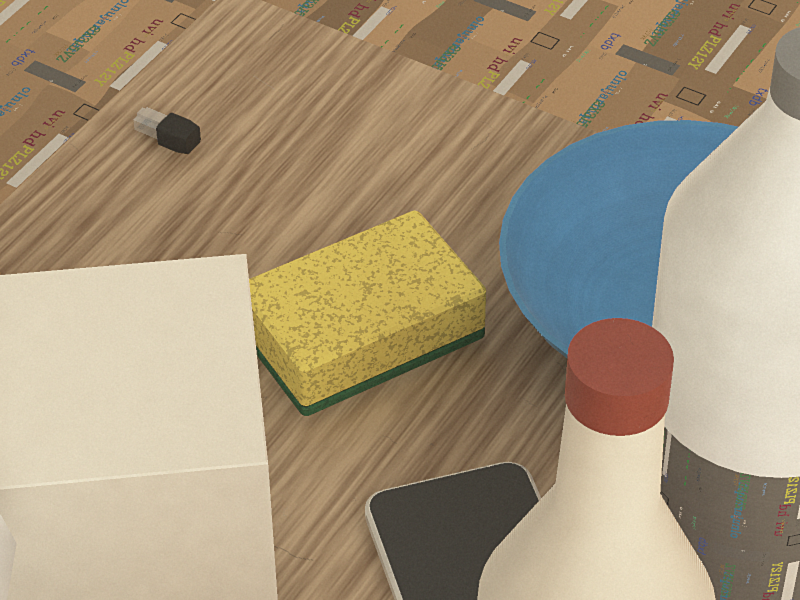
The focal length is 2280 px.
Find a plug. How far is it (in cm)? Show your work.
Location: (168, 130)
Opposite edges: (137, 116), (198, 142)
Apparent span = √((198 − 137)² + (142 − 116)²) = 66 px
Real span ≈ 3.5 cm
Depth = focal length × real span / apparent span = 2280 × 3.5 / 66 = 120.9 cm
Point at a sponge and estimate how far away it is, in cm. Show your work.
Location: (364, 312)
Opposite edges: (336, 242), (395, 376)
Apparent span = √((395 − 336)² + (376 − 242)²) = 146 px
Real span ≈ 7.0 cm
Depth = focal length × real span / apparent span = 2280 × 7.0 / 146 = 109.3 cm
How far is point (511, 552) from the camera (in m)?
0.71
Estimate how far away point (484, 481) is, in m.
0.99
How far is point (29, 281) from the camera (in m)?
0.95
